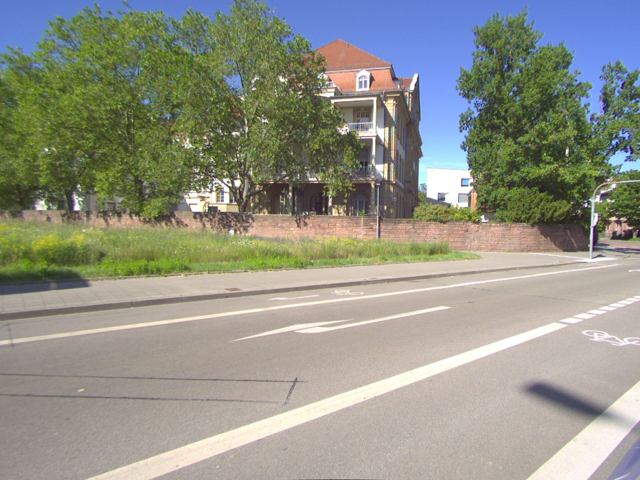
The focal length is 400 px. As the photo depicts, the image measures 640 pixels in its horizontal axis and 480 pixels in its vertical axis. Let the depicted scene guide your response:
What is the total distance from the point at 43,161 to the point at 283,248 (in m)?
29.4

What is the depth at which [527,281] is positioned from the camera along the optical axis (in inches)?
511

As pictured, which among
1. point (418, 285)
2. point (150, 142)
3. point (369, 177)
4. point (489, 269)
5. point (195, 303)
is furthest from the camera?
point (369, 177)

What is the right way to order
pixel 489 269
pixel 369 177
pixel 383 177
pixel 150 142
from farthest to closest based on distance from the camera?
pixel 383 177
pixel 369 177
pixel 150 142
pixel 489 269

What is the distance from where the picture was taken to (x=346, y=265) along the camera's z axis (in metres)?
15.5

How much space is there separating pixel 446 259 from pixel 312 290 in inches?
438

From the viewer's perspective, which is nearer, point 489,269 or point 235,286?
point 235,286

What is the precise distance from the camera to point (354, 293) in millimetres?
10170

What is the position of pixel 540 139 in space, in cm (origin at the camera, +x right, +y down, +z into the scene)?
(1780, -781, 3115)

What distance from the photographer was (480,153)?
127 feet

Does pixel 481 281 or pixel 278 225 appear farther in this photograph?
pixel 278 225

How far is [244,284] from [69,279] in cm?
419

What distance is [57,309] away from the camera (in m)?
7.46

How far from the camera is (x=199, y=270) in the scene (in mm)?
12123

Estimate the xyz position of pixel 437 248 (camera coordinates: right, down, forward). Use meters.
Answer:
(6.61, 0.43, 21.94)

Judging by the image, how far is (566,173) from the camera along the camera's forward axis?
2943cm

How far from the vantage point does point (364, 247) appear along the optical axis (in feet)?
62.6

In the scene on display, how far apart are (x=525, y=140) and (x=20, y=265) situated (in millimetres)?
33364

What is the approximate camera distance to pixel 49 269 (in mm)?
10285

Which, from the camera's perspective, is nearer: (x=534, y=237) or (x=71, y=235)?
(x=71, y=235)

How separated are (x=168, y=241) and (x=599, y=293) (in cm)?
1536

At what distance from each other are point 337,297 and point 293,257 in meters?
5.21

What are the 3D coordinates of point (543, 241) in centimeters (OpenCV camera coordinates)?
(1841, 14, 3191)
